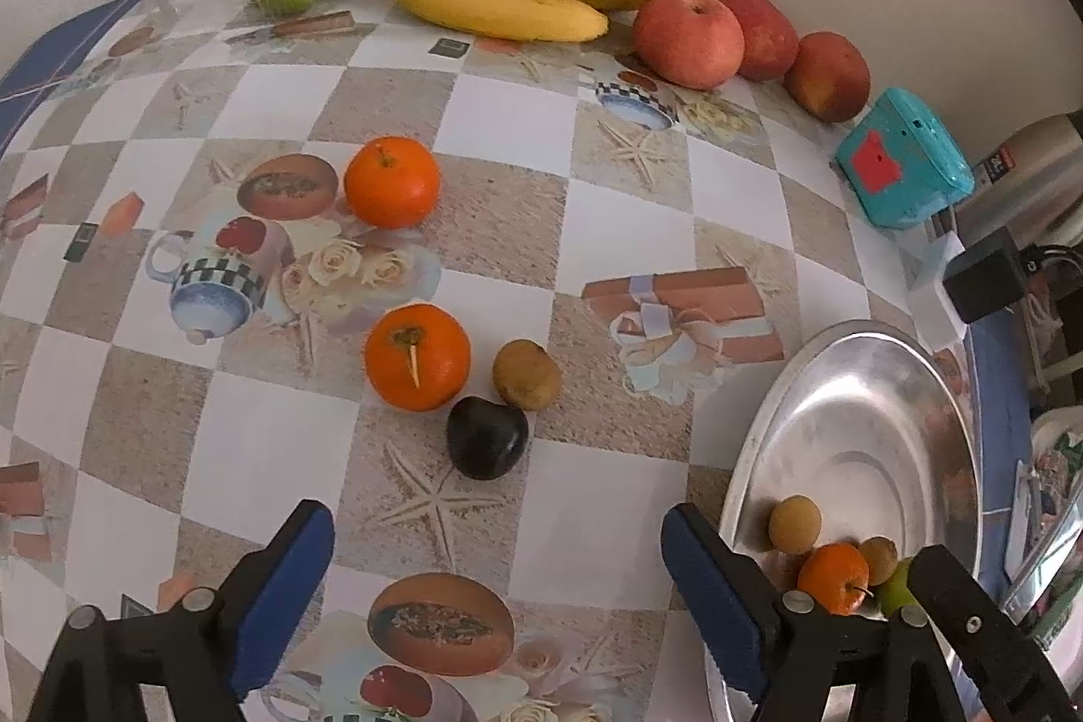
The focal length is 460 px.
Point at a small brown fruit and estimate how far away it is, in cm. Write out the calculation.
Position in the image: (527, 374)
Edge pixels: (495, 356), (557, 396)
Size in the image = √((557 - 495)² + (396 - 356)²) = 74 px
Actual size ≈ 2.5 cm
Distance from the camera = focal length · actual size / size in the image = 460 · 2.5 / 74 = 15.5 cm
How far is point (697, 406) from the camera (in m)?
0.178
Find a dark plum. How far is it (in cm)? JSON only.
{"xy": [488, 438], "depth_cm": 14.7}
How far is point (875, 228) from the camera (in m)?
0.230
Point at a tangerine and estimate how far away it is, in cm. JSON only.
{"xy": [417, 357], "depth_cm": 14.0}
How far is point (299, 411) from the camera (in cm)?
16.2
